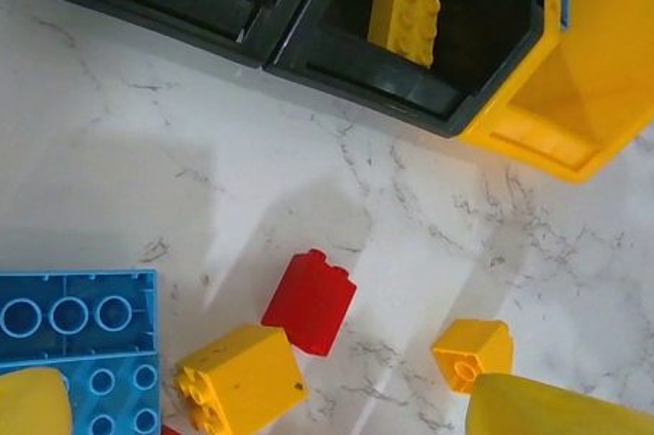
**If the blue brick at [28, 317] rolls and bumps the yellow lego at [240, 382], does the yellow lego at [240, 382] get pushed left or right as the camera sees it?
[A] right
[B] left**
A

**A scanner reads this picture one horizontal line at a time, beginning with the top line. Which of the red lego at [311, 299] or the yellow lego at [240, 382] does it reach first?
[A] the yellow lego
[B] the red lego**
B

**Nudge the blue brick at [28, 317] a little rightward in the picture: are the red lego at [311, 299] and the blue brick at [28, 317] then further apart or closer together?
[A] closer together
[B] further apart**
A

